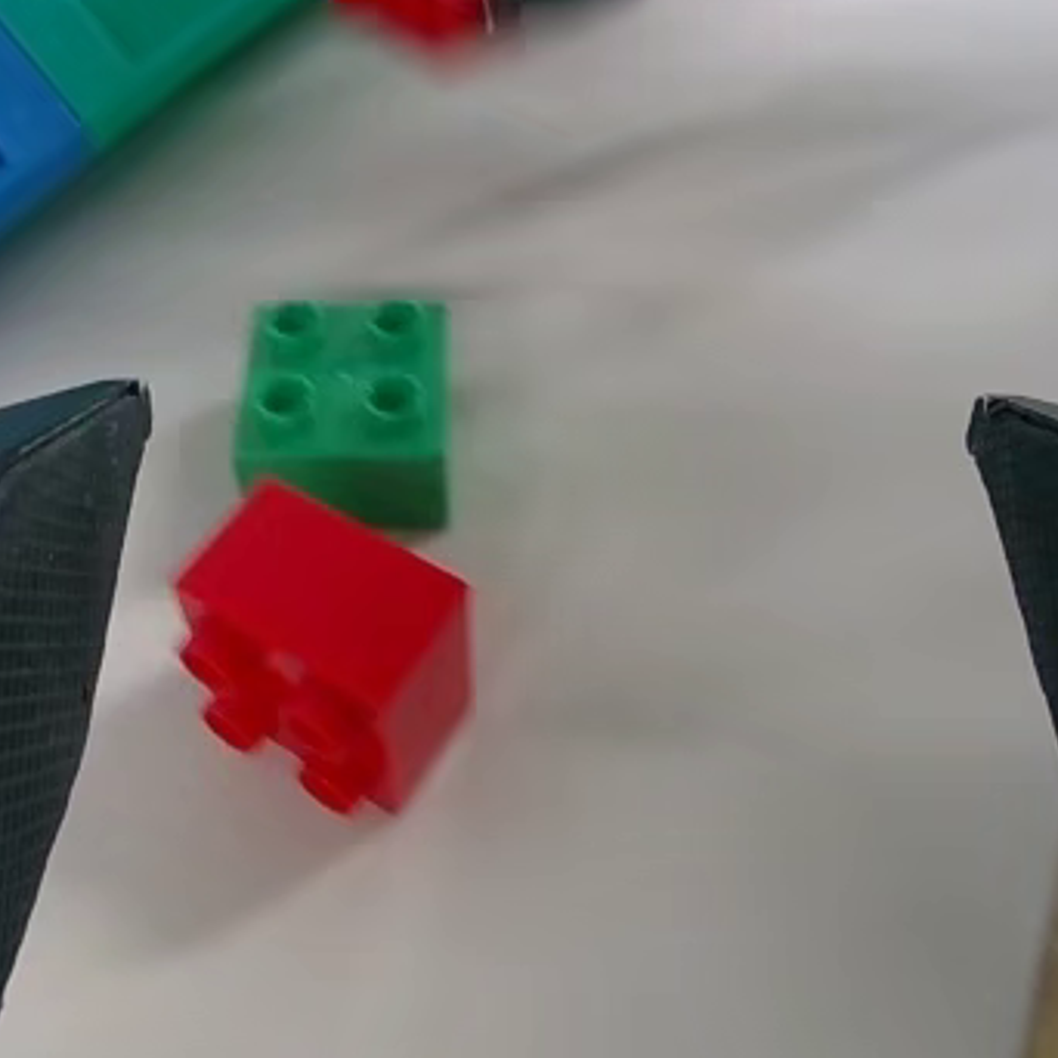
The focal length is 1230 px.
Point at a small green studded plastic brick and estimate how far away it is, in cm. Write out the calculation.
Pixel: (341, 419)
Edge pixels: (239, 416), (447, 416)
Span in the image = 447 − 239 = 208 px
True span ≈ 3.2 cm
Distance = focal length × true span / span in the image = 1230 × 3.2 / 208 = 18.9 cm
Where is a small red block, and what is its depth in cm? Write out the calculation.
Pixel: (329, 635)
Edge pixels: (192, 563), (452, 730)
Span in the image = √((452 − 192)² + (730 − 563)²) = 309 px
True span ≈ 4.1 cm
Distance = focal length × true span / span in the image = 1230 × 4.1 / 309 = 16.3 cm
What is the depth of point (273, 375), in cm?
19.1
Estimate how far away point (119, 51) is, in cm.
23.5
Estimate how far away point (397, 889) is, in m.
0.154
